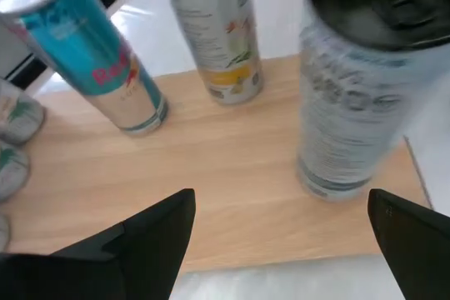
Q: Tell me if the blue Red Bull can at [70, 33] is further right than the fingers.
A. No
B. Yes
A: A
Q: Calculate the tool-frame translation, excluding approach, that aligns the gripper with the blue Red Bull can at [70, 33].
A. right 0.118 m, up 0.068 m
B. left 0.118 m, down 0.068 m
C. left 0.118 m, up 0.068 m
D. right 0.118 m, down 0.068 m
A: C
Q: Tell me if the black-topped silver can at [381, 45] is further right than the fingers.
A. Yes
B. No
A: A
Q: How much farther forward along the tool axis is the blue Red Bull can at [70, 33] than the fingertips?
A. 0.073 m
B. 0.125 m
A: A
